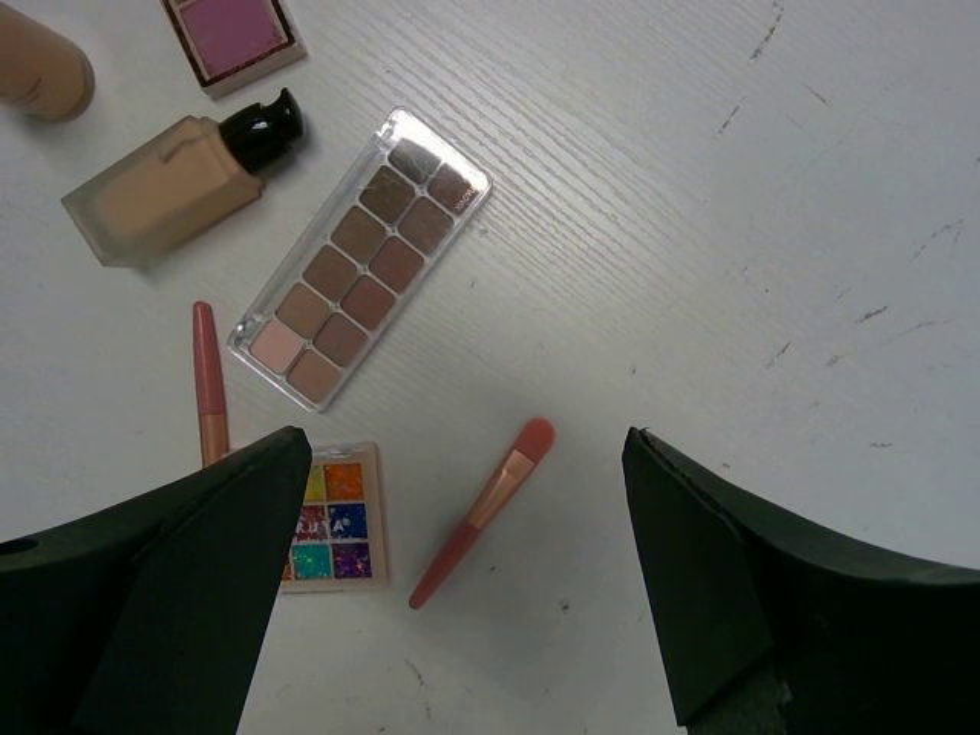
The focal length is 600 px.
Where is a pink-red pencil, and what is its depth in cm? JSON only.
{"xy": [475, 513], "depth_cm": 27.8}
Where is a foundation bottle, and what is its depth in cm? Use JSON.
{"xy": [169, 184], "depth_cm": 23.6}
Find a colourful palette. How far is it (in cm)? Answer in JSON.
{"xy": [326, 519], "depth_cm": 28.1}
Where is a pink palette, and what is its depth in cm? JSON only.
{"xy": [230, 34], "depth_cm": 24.9}
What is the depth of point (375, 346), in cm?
27.3
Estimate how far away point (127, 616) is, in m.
0.08
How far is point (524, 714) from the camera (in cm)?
29.8
